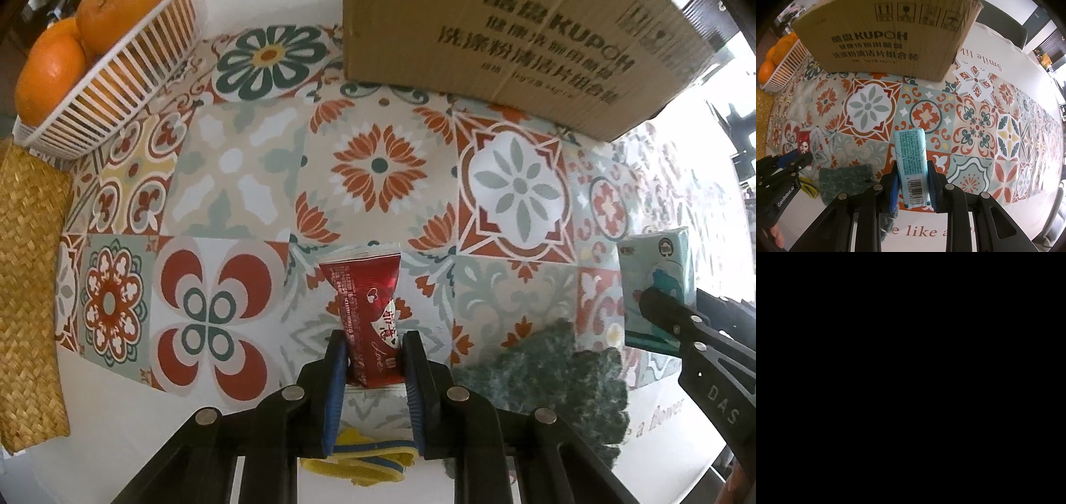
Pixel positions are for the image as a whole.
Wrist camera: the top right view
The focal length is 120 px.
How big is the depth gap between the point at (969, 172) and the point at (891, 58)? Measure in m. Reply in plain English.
Compared with the point at (891, 58), the point at (969, 172) is farther from the lens by 0.032 m.
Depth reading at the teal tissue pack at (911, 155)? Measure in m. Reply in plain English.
From where the picture was taken, the teal tissue pack at (911, 155) is about 0.095 m away.
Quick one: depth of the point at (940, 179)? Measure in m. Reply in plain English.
Looking through the camera, the point at (940, 179) is about 0.088 m away.
